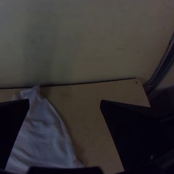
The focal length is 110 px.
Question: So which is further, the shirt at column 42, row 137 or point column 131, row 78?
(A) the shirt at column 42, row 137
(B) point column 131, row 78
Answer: B

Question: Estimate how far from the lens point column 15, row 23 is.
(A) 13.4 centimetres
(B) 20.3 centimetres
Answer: B

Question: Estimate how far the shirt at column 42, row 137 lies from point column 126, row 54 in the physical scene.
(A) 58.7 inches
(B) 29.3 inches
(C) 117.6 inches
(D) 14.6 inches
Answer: D

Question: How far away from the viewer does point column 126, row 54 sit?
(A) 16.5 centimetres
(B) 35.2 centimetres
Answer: B

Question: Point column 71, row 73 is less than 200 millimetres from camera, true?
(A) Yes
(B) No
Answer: B

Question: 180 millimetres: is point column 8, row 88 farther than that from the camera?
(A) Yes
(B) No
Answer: A

